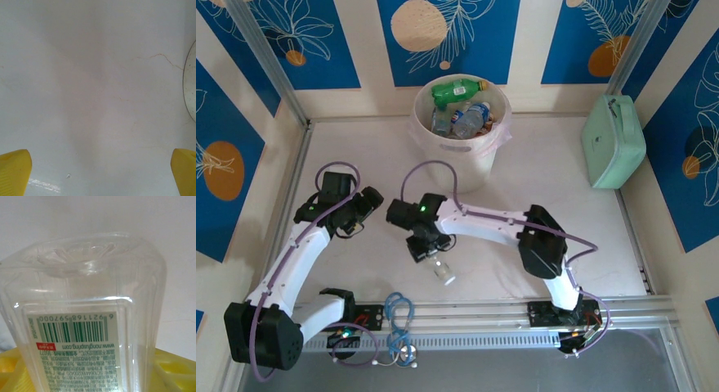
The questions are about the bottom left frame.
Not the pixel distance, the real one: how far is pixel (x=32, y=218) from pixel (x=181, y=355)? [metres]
They're about 0.214 m apart.

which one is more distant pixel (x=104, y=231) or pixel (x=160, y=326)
Pixel (x=160, y=326), I'd say.

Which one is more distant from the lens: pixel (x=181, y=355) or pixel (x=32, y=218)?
Pixel (x=181, y=355), it's more distant.

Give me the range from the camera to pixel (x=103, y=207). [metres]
The depth is 0.131 m.

